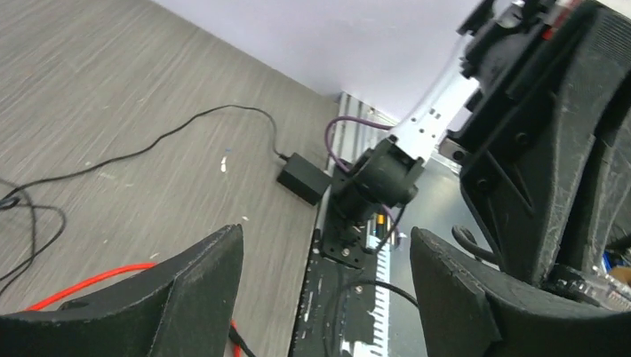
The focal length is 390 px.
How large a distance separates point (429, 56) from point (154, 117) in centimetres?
50.1

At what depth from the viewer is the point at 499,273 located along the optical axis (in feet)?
0.297

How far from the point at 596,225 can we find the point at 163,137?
50.2 cm

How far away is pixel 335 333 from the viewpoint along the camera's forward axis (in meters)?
0.468

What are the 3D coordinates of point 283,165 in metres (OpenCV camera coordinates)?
(-0.049, -0.020, 0.604)

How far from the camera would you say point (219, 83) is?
64.9 centimetres

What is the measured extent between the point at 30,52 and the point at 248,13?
0.349 metres

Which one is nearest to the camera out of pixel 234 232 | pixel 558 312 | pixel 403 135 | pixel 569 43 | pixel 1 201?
pixel 558 312

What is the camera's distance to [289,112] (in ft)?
2.273

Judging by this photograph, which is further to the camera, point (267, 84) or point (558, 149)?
point (267, 84)

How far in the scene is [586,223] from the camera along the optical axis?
0.142 metres

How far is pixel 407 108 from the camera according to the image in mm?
817

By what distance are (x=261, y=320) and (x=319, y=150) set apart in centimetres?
31.9

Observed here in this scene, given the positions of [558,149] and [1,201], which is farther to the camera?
[1,201]

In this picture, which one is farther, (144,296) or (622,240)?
(622,240)

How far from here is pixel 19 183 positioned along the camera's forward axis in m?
0.405

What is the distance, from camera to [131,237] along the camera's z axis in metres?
0.425

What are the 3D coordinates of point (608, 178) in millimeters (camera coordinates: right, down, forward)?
(117, 0, 147)

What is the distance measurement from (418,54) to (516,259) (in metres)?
0.648

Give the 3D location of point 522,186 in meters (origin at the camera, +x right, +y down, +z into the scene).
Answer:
(0.091, 0.003, 0.165)

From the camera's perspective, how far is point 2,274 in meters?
0.350

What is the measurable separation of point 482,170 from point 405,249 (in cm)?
44.9

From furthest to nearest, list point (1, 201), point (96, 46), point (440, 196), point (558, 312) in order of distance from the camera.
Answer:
point (440, 196) → point (96, 46) → point (1, 201) → point (558, 312)
